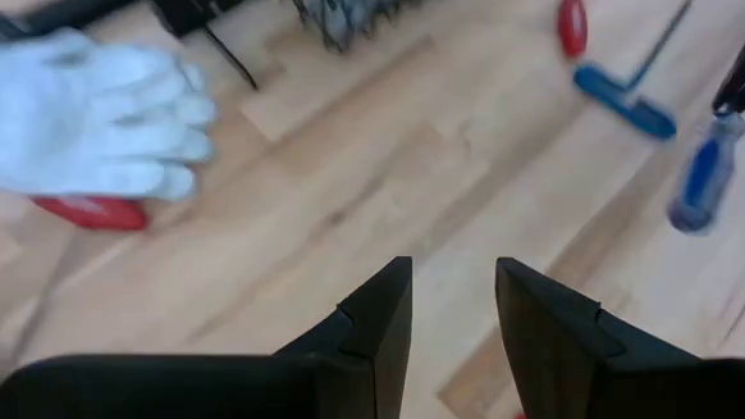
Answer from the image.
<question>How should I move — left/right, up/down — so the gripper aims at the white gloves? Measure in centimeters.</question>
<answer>left by 26.3 centimetres; up by 1.0 centimetres</answer>
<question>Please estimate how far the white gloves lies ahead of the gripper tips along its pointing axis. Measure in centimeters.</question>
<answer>23.3 centimetres</answer>
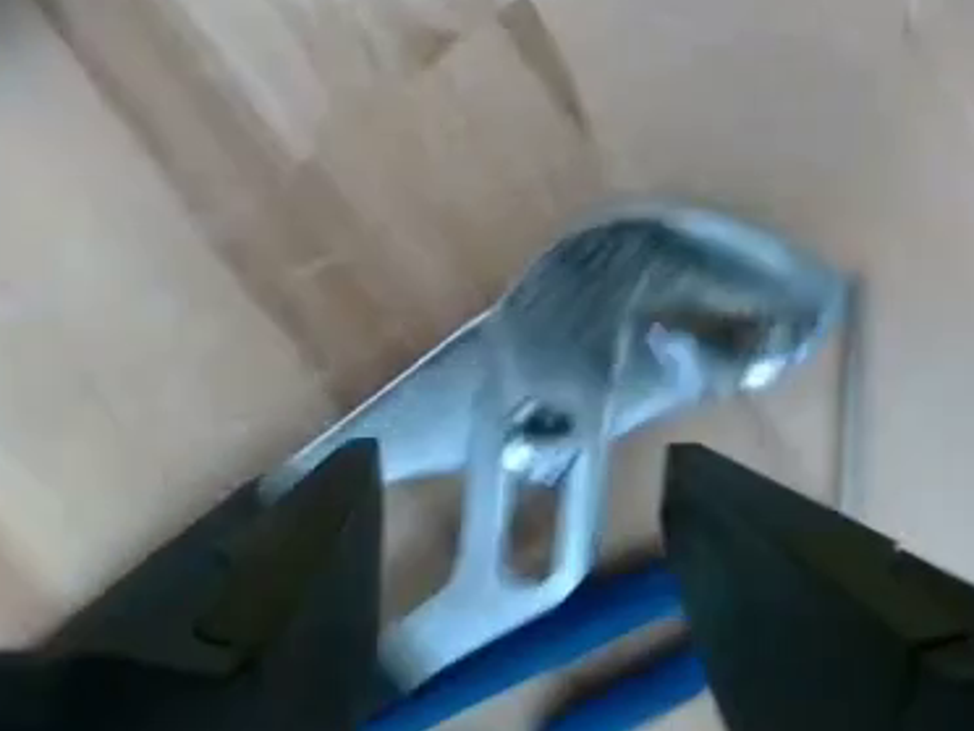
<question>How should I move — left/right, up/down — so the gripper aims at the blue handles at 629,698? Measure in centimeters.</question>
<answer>right by 2.2 centimetres; down by 5.7 centimetres</answer>
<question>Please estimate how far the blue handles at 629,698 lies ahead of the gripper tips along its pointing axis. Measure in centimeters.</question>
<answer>2.3 centimetres</answer>
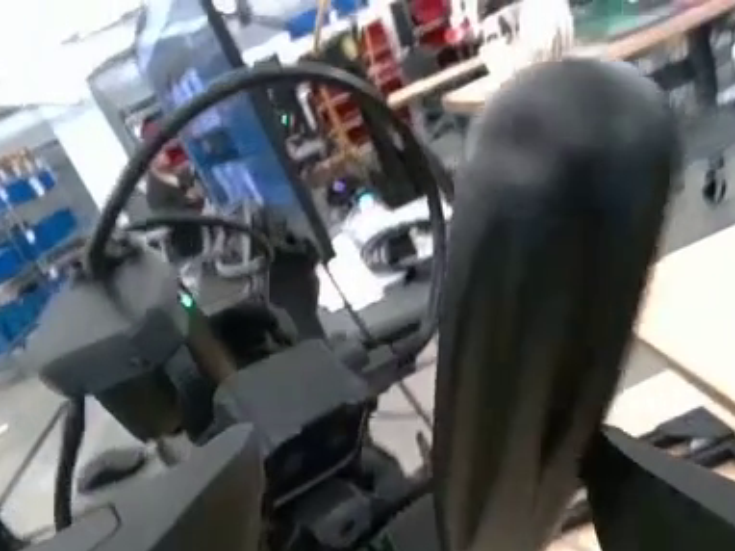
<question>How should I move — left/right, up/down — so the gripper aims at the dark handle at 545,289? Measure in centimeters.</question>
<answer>right by 1.1 centimetres; up by 3.6 centimetres</answer>
